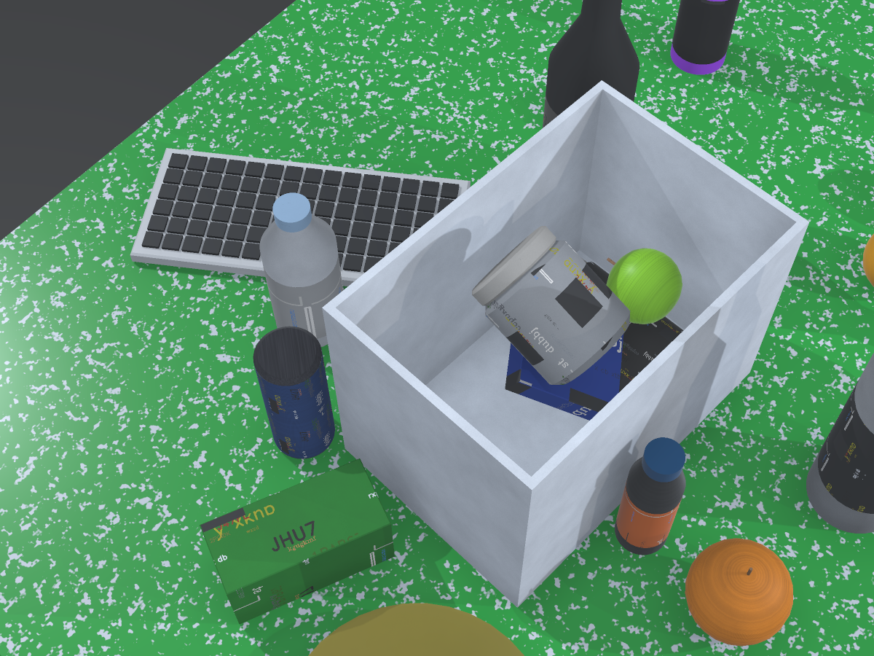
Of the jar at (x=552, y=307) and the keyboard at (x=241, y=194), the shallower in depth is the jar.
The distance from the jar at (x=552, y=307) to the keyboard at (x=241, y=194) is 416 millimetres.
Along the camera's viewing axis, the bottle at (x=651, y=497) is 934 millimetres out.
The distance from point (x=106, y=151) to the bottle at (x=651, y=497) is 1604 millimetres.
